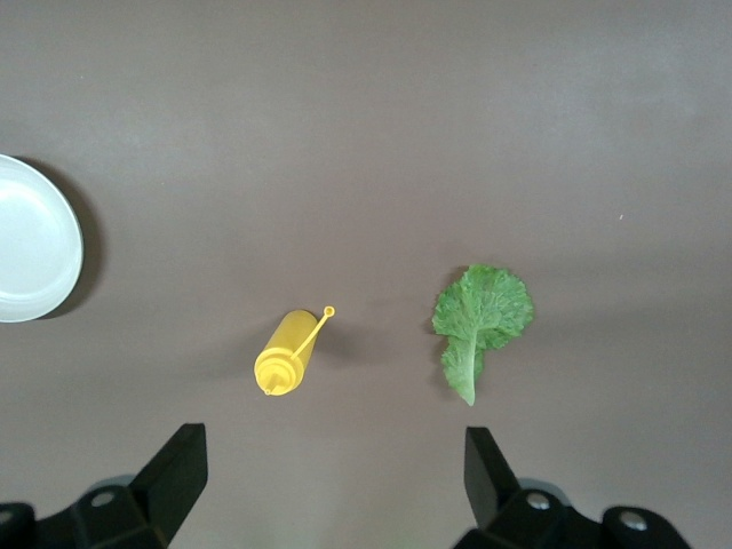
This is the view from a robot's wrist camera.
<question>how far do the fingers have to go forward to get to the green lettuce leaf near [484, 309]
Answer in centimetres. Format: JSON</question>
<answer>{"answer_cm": 37}</answer>
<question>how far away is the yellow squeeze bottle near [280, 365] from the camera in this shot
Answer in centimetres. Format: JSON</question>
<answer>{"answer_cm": 41}</answer>
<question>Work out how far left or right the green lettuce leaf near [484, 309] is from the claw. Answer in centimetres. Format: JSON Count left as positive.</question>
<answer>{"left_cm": -15}</answer>
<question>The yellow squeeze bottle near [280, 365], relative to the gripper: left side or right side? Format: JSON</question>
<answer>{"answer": "left"}</answer>
